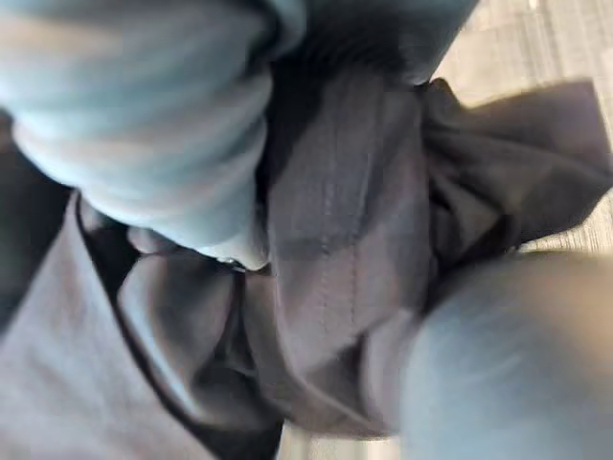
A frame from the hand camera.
The camera is separated from the spot at (457, 105) by 77 millimetres.
Seen from the camera, the spot at (501, 140) lies further off than the spot at (163, 41) by about 32 millimetres.
The range from the camera to the spot at (590, 121) is 71 millimetres.
The spot at (410, 382) has a depth from the camera of 69 millimetres.
The spot at (383, 134) is at a depth of 67 millimetres.
Straight-line distance, the spot at (512, 308) to the spot at (590, 121): 53 millimetres.
